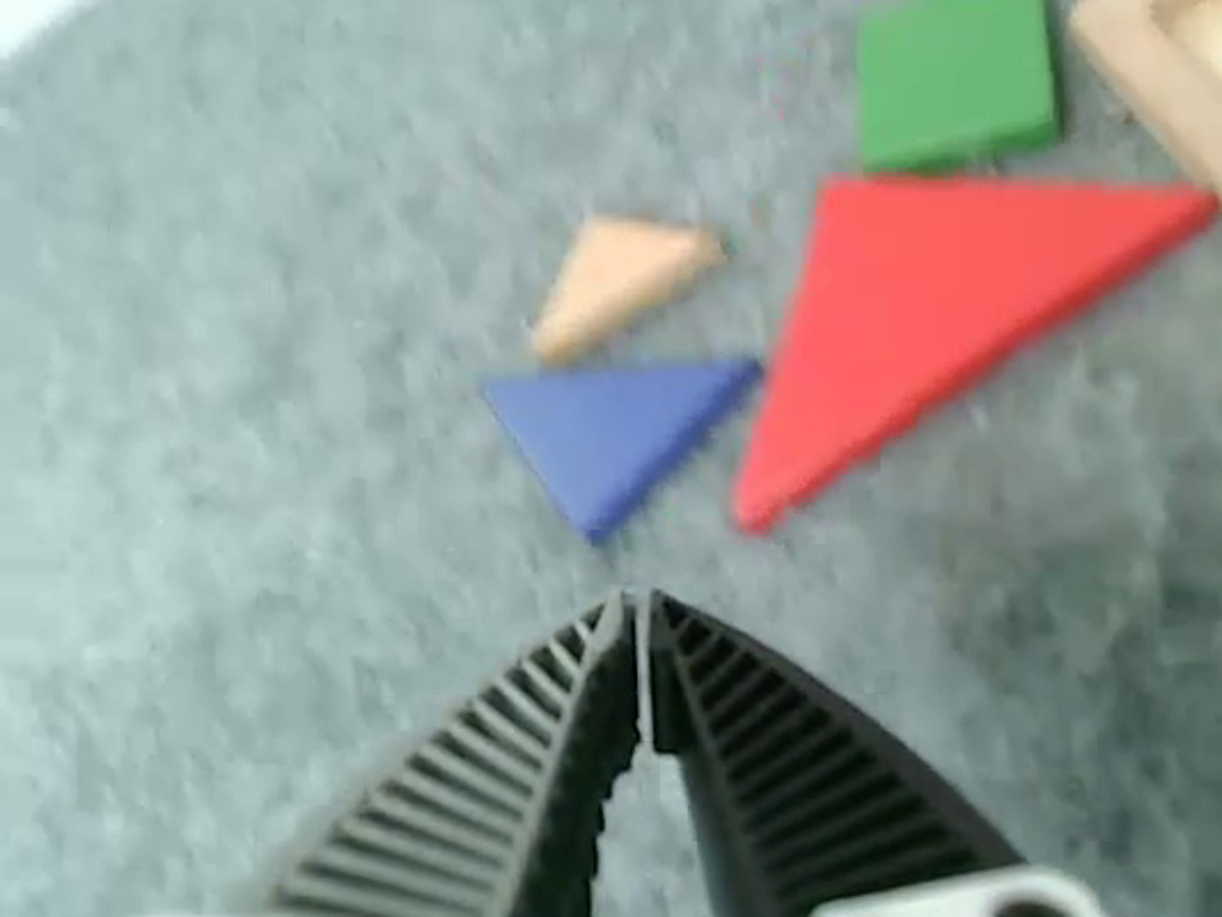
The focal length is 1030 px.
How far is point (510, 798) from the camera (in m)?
0.089
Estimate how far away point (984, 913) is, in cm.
7.2
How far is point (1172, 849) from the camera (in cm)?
14.6
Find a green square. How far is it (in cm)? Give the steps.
Position in the image: (954, 60)
Edges: (860, 81), (1052, 60)
Size in the image = sqrt((1052 - 860)^2 + (81 - 60)^2) = 193 px
True size: about 3.6 cm
Distance = focal length * true size / size in the image = 1030 * 3.6 / 193 = 19.2 cm
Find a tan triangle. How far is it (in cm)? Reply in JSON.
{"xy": [629, 267], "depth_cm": 21.9}
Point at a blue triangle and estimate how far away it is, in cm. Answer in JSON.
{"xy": [599, 432], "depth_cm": 21.0}
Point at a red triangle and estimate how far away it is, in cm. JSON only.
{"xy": [934, 278], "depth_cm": 18.0}
